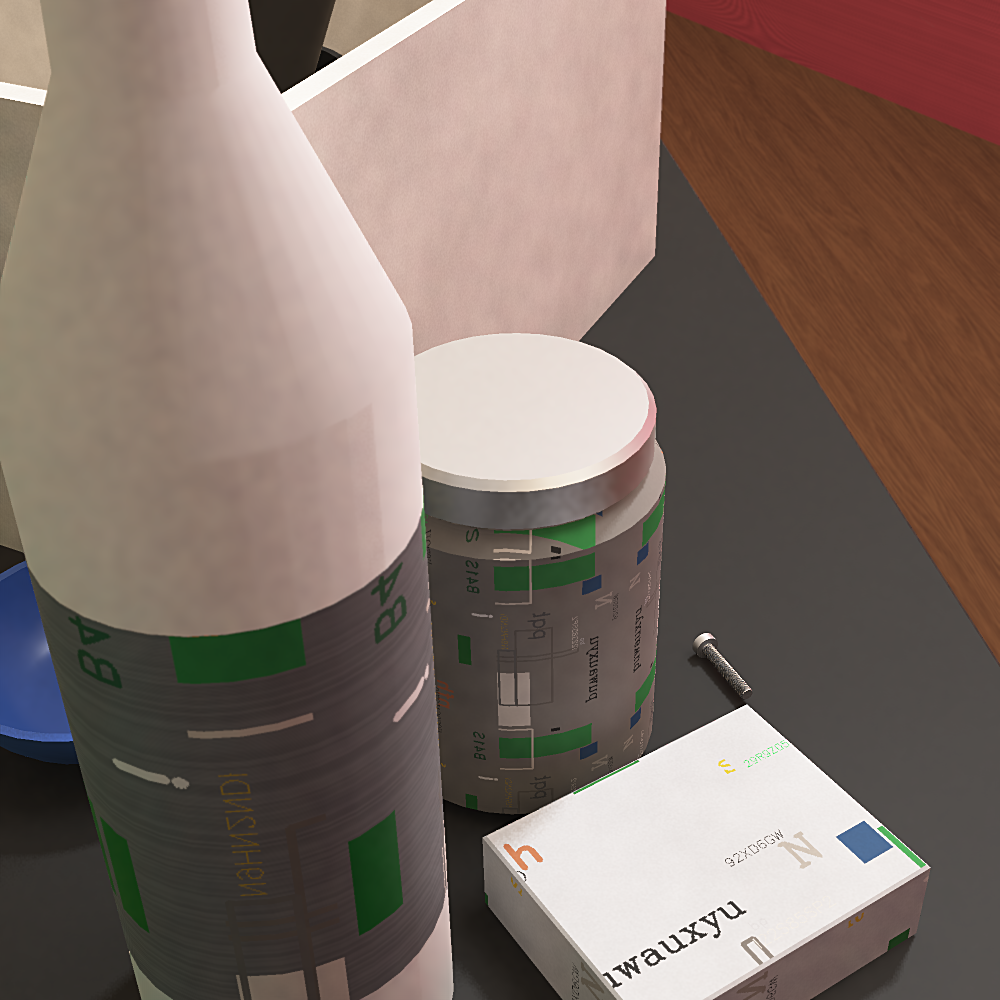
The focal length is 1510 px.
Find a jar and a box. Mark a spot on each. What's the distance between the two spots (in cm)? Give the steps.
Jar: at (539, 564), depth: about 36.4 cm
Box: at (704, 876), depth: about 37.0 cm
Offset across the image: about 8.7 cm
Depth offset = 37.0 - 36.4 = 0.6 cm
Straight-line distance = sqrt(offset across the image^2 + depth offset^2) = sqrt(8.7^2 + 0.6^2) = 8.7 cm
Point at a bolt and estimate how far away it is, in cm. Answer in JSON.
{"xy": [710, 651], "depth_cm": 46.8}
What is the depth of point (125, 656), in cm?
26.5
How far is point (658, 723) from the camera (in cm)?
45.1
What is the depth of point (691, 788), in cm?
39.3
